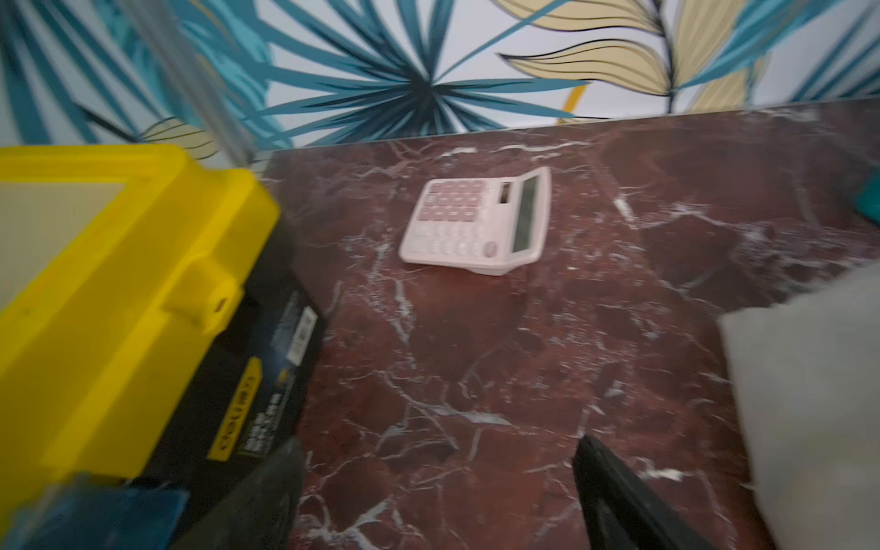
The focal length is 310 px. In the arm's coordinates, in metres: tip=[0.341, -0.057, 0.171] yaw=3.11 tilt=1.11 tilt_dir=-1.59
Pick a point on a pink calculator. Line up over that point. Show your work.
Pink calculator: at (481, 220)
Going straight down, the gripper lands at: (445, 488)
Offset right in the image ≈ 0.040 m
Offset up in the image ≈ 0.218 m
Image right, in the arm's axes = (cos(yaw), sin(yaw)) = (cos(3.11), sin(3.11)) = (-1.000, 0.032)
Image up, in the arm's axes = (-sin(yaw), cos(yaw)) = (-0.032, -1.000)
Move = offset right * image right + offset up * image up = 0.040 * (-1.000, 0.032) + 0.218 * (-0.032, -1.000) = (-0.047, -0.217) m
Target = tip + move = (0.341, -0.057) + (-0.047, -0.217) = (0.294, -0.274) m
Distance to move = sqrt((-0.047)^2 + (-0.217)^2) = 0.222 m
Lined up to begin with (within 0.02 m)? 0.222 >= 0.02, so no
